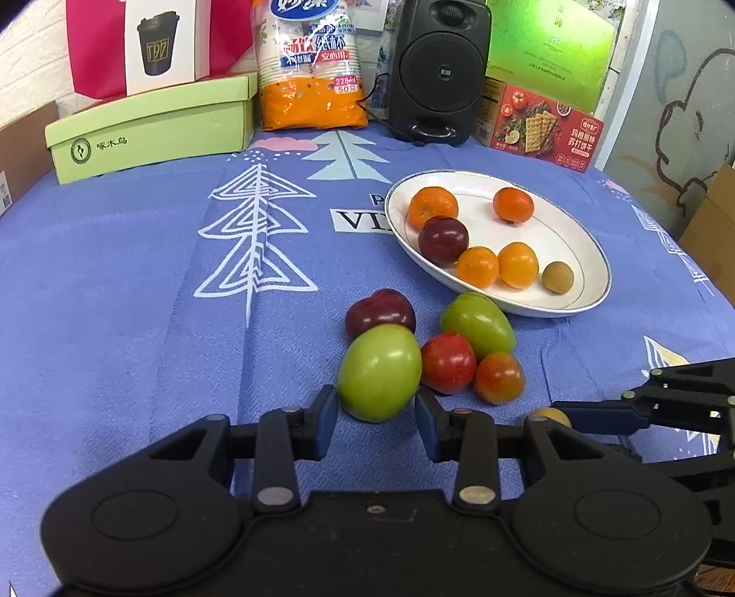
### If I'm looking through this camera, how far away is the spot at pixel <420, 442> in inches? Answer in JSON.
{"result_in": 6.0}

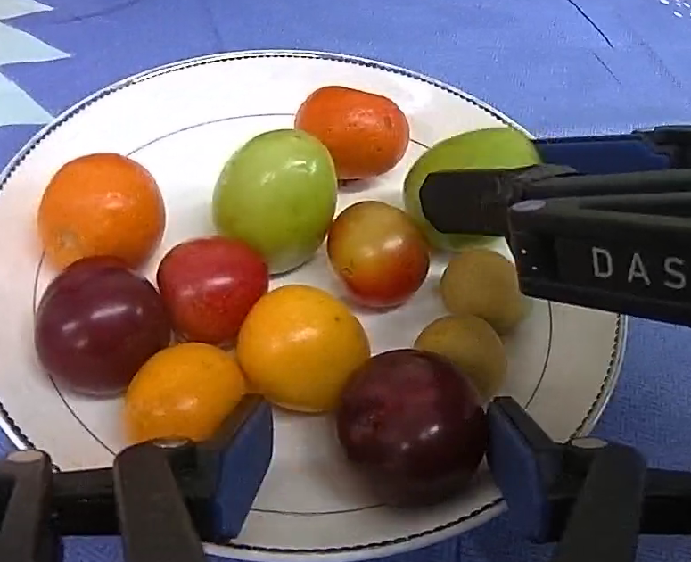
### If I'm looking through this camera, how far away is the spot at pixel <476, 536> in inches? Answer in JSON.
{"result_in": 6.2}

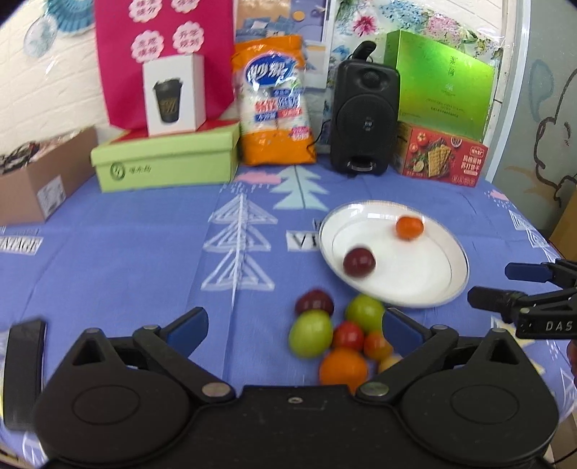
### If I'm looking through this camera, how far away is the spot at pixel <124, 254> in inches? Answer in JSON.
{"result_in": 11.7}

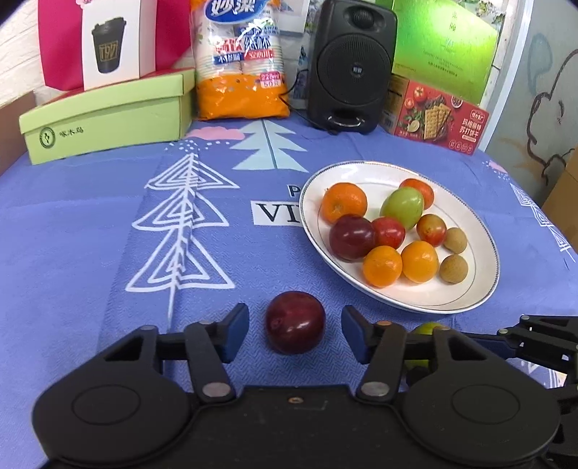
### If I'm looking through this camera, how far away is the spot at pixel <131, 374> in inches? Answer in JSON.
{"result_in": 2.3}

